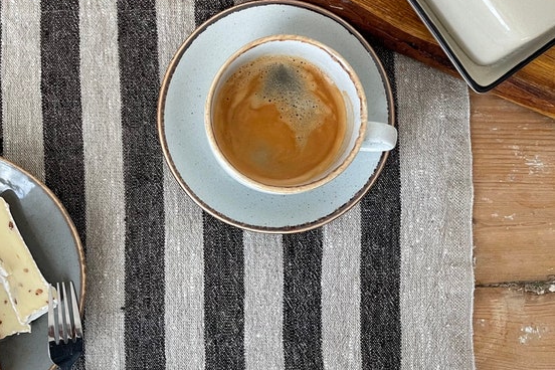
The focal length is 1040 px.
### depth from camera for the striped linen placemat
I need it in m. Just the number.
0.711

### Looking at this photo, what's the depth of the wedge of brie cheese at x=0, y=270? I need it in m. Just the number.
0.679

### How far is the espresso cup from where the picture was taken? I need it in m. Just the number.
0.666

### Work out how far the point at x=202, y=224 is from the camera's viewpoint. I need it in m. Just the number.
0.711

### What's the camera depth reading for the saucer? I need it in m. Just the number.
0.678

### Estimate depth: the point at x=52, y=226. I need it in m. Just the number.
0.688

